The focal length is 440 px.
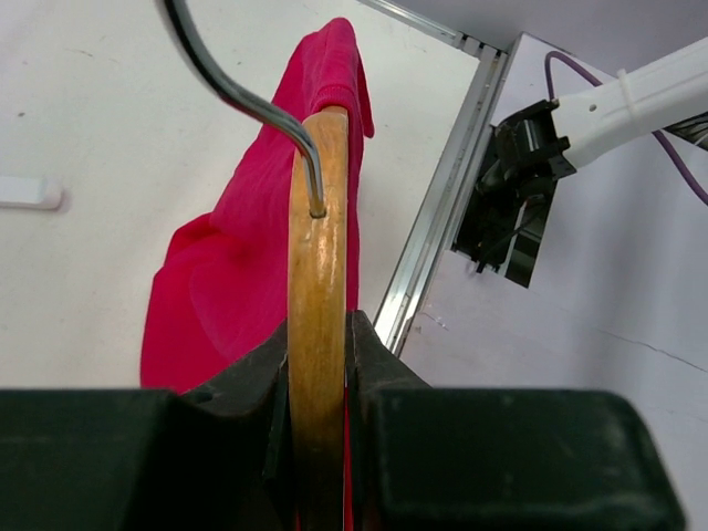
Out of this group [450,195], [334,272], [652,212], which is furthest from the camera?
[652,212]

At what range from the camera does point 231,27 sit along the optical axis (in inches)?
23.37

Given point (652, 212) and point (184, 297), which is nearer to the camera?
point (184, 297)

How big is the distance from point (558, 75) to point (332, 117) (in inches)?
27.89

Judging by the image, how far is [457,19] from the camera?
2.220 feet

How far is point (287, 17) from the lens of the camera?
2.014 ft

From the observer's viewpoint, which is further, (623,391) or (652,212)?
(652,212)

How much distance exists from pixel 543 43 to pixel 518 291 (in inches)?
16.24

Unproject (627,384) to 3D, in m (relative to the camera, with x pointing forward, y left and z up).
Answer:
(0.548, -0.360, -0.147)

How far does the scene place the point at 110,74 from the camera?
541 mm

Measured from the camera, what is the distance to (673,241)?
0.621m

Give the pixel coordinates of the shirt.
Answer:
(238, 266)

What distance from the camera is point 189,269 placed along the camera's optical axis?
0.418m

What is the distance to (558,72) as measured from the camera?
2.190 ft

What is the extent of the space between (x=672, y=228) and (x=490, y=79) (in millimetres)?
345

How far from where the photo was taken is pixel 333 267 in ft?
0.290

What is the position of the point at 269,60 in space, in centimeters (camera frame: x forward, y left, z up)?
(58.9, 10.4, 28.5)

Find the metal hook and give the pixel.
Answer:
(249,100)

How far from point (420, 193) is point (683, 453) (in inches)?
18.14
